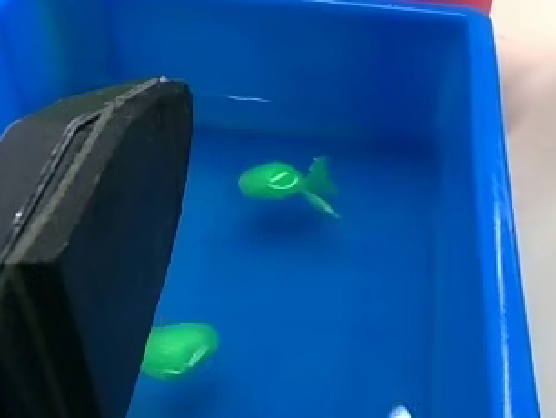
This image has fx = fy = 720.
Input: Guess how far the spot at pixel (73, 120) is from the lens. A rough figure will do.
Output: Around 8 centimeters.
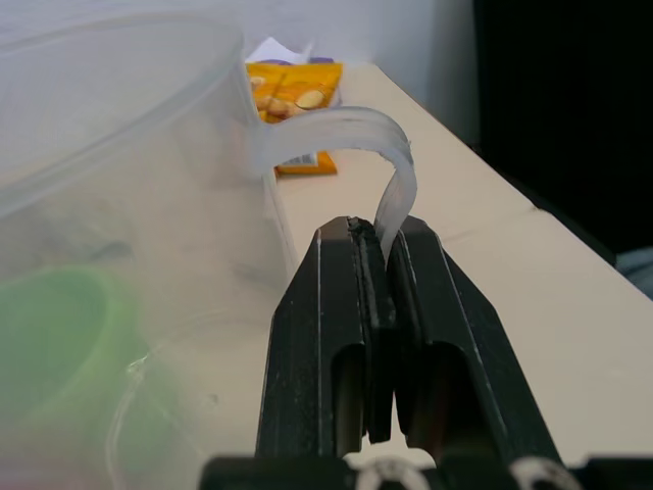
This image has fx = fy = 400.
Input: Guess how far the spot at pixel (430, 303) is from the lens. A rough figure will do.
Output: Around 6 centimeters.
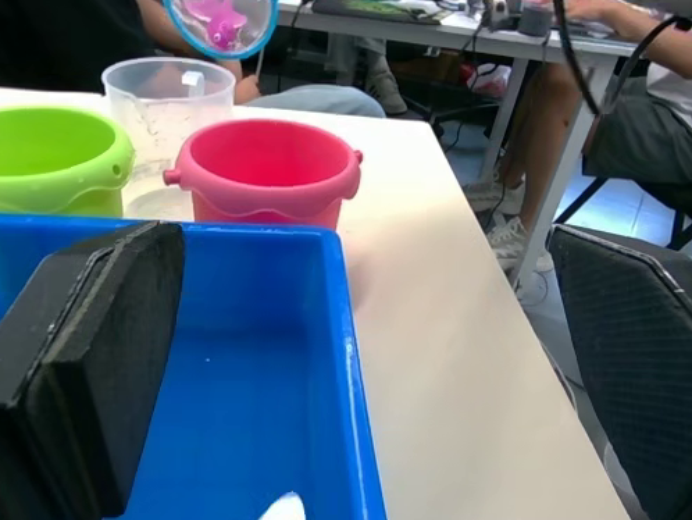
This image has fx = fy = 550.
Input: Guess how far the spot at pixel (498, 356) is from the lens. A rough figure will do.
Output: Around 35 centimeters.
